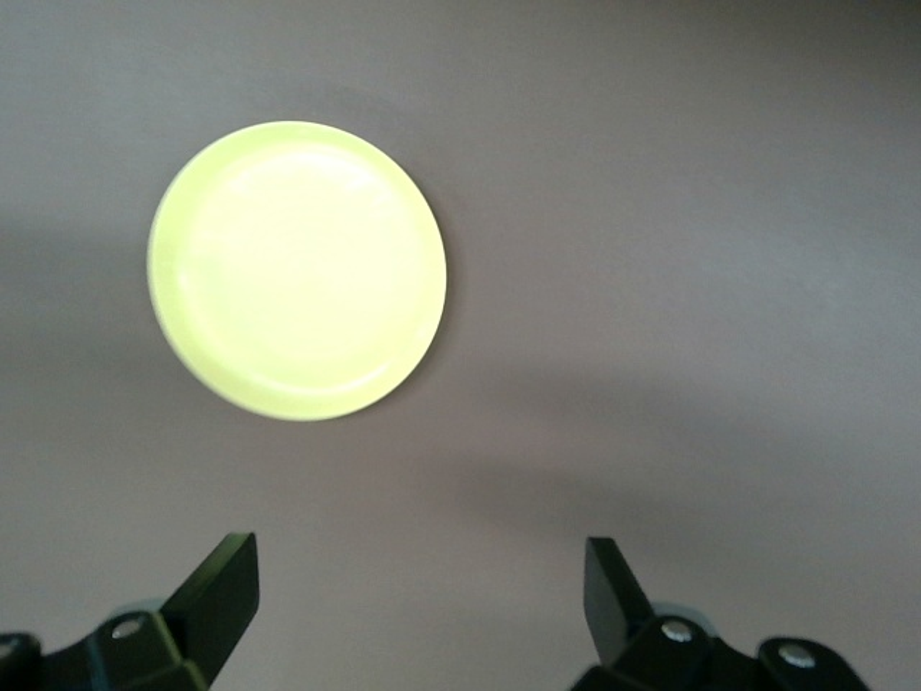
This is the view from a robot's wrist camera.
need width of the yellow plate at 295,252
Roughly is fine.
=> 19 cm
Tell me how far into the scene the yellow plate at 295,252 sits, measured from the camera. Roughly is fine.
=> 36 cm
